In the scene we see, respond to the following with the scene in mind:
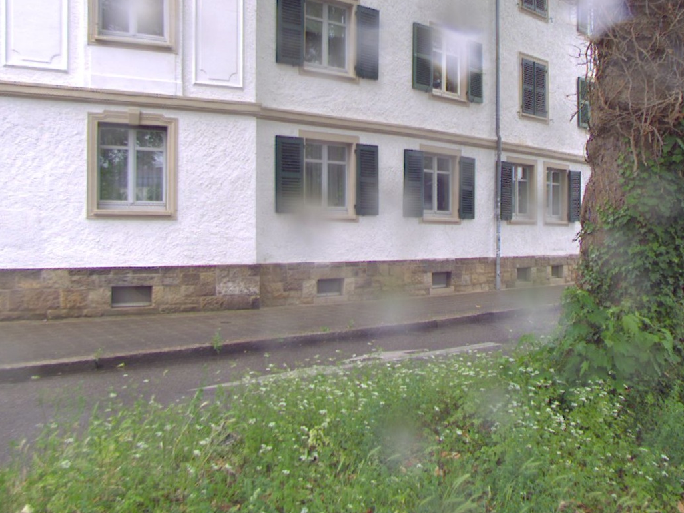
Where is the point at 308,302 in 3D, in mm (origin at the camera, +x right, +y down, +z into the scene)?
(-674, 902, 13831)

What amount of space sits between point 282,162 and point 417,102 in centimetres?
403

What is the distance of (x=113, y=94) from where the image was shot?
38.9ft

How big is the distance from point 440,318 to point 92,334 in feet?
19.1

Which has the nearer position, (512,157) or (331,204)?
(331,204)

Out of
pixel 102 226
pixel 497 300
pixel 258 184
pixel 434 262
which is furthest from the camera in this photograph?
pixel 434 262

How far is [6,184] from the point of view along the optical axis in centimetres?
1141

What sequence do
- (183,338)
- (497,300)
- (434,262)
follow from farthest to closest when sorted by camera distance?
(434,262)
(497,300)
(183,338)

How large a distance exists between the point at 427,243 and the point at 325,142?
3.57 metres

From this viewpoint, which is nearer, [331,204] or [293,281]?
[293,281]

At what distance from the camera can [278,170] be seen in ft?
43.9

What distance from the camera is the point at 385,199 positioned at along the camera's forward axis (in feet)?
49.2

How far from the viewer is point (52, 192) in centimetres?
1167

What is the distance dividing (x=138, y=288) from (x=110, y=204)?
1.56m

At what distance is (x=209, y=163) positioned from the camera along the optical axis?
41.3ft

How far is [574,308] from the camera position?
4353 mm

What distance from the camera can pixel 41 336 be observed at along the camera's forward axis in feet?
32.6

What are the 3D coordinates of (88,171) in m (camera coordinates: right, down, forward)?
(-4.43, -1.45, 11.82)

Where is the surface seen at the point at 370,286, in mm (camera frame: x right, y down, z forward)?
(647, 635, 14675)

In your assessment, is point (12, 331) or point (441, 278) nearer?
point (12, 331)

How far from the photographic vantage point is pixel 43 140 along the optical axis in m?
11.6

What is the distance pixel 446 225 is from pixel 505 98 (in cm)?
413

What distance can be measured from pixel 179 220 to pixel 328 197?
3.38m
